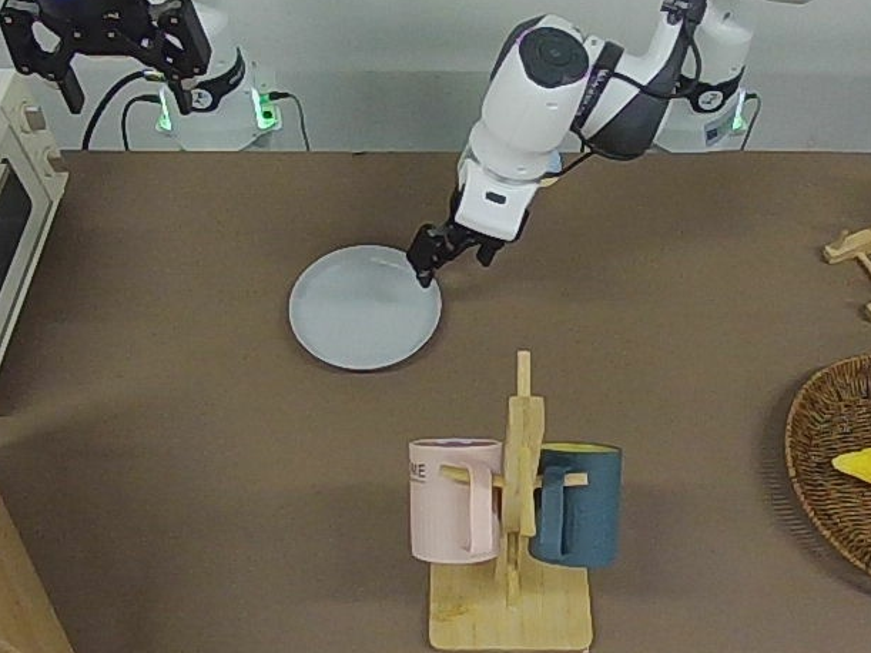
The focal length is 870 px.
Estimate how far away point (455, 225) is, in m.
0.978
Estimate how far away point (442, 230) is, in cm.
98.5
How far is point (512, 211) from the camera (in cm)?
89.5
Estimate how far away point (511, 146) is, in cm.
86.0
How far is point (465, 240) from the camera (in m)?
1.003
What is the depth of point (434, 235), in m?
0.972
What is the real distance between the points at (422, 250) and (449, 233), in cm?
3.6
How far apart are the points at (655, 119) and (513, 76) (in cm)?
16.8
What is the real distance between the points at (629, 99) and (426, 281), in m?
0.322
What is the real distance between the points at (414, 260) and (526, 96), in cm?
26.8
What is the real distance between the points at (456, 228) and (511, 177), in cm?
11.5
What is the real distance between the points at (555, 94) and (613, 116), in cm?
10.4
